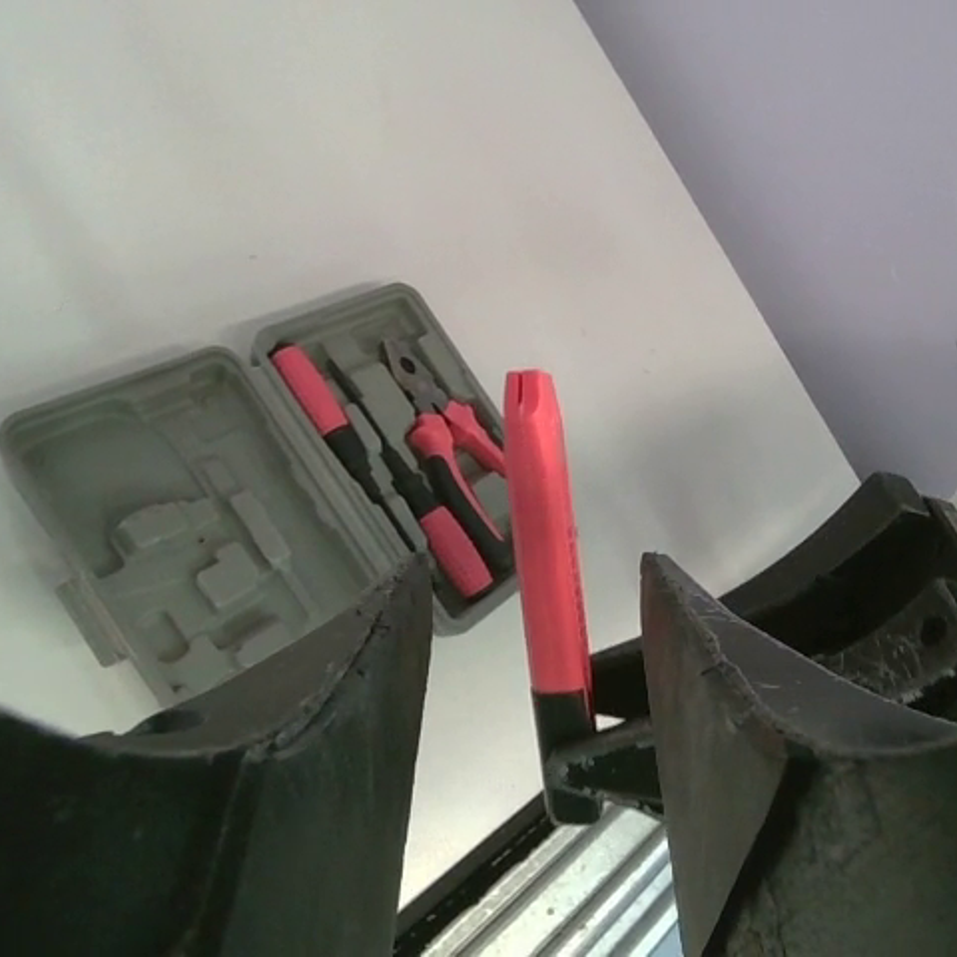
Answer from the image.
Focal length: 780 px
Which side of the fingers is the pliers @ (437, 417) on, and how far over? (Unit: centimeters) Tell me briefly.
Probably 6.2 centimetres to the left.

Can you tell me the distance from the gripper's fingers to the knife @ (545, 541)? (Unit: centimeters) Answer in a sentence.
That's about 3.7 centimetres.

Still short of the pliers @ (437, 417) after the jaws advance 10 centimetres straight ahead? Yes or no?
Yes

